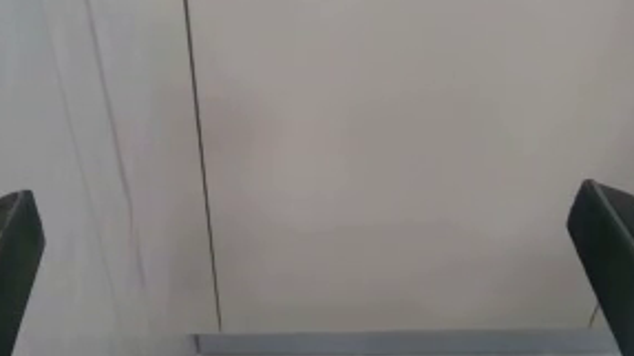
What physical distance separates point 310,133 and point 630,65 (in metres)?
0.252

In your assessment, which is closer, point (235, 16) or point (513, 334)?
point (235, 16)

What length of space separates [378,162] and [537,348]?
15.01 inches

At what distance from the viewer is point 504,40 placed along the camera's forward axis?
22.11 inches

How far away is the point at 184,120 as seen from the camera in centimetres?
58.0

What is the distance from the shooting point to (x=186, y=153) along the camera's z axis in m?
0.601

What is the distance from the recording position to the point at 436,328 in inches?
30.93

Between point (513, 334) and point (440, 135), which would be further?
point (513, 334)

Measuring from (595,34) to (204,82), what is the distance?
295 mm

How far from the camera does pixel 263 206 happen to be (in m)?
0.648

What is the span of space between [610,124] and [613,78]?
0.046 meters

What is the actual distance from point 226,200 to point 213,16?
17.7cm

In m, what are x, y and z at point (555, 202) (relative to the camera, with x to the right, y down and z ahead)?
(0.216, 0.024, 0.676)

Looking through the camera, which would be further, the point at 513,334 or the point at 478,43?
the point at 513,334

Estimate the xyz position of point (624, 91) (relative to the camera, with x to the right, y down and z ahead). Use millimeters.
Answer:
(243, -67, 601)

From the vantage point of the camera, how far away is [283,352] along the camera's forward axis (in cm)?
84.3

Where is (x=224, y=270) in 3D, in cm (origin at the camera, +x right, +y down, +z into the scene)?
(-9.2, 9.2, 69.8)

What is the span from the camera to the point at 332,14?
535 millimetres

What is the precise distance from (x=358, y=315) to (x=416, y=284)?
72 millimetres

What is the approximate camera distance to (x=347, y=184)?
0.641 metres

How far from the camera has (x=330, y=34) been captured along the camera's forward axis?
545 mm
